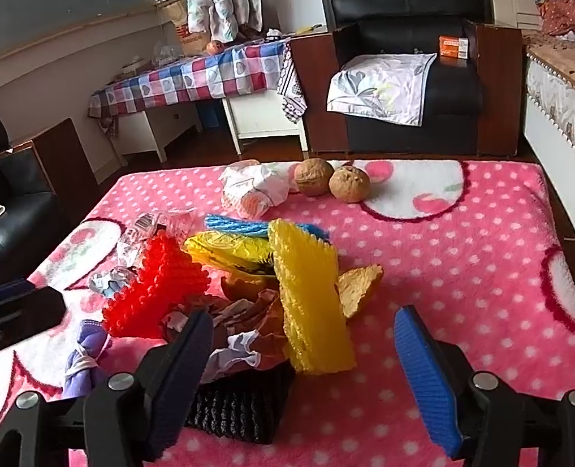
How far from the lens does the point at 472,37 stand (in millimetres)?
1060

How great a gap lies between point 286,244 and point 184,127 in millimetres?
2125

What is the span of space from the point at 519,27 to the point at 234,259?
6.171ft

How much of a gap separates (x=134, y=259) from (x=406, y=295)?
0.730ft

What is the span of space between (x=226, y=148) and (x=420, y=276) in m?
1.765

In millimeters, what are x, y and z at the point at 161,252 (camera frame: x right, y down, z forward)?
(-63, 10, 168)

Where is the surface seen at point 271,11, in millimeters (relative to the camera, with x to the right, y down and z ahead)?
(-110, -1301, 1745)

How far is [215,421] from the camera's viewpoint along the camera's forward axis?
0.162 metres

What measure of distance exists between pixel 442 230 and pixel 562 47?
119.9 cm

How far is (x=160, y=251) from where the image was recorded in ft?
0.551

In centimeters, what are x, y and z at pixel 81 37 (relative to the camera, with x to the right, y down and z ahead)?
(-125.2, -115.1, 156.5)

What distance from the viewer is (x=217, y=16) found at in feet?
4.876

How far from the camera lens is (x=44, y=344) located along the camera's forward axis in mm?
242

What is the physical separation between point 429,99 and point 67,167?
131.7cm

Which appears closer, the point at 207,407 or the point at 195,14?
the point at 207,407

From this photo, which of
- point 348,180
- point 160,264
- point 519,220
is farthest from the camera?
point 348,180

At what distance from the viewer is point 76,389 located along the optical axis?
170 millimetres

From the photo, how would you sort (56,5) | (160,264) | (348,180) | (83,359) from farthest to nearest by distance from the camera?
(56,5)
(348,180)
(83,359)
(160,264)

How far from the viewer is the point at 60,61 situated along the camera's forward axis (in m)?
1.488

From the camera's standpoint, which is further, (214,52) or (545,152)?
(214,52)

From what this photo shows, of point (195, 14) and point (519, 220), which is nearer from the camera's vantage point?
point (519, 220)

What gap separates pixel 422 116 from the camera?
1.197 meters

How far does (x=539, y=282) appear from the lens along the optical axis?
7.30 inches
